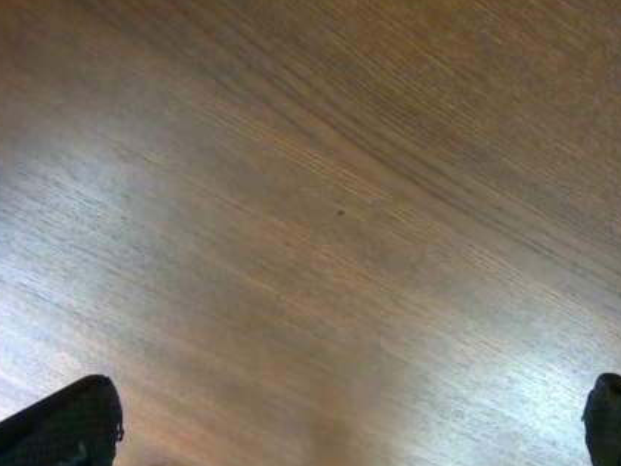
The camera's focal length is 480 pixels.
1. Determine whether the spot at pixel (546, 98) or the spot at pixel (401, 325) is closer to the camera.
the spot at pixel (546, 98)
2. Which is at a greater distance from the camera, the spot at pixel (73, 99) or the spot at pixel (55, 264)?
the spot at pixel (55, 264)
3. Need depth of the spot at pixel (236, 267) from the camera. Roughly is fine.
about 0.30 m
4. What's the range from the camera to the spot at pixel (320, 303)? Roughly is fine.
about 0.30 m
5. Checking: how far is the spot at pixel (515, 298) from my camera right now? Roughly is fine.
about 0.27 m
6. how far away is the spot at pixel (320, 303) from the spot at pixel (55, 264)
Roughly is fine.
about 0.18 m
